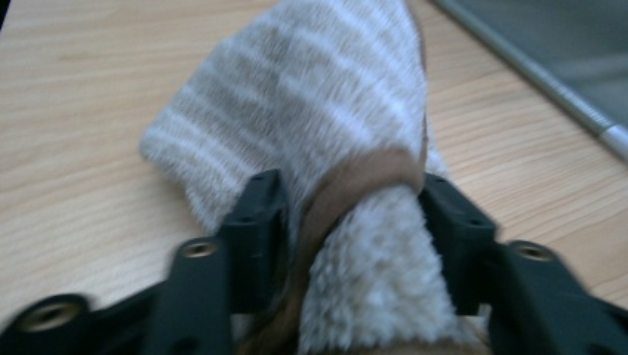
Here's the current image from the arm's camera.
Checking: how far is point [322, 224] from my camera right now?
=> The camera is 3.0 in from point [322, 224].
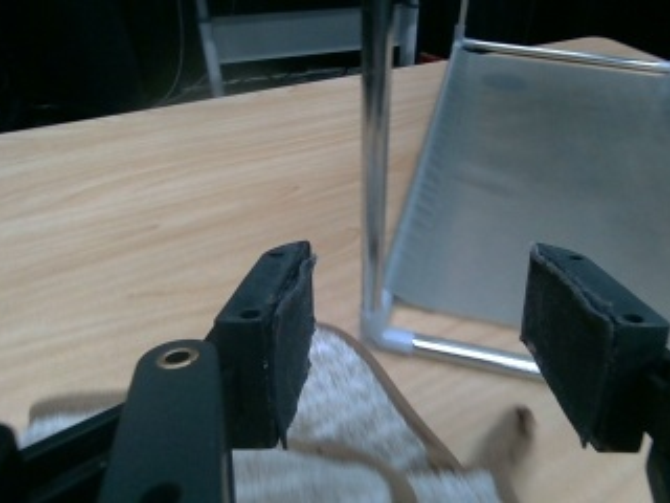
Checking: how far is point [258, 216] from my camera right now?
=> The camera is 12.3 in from point [258, 216].
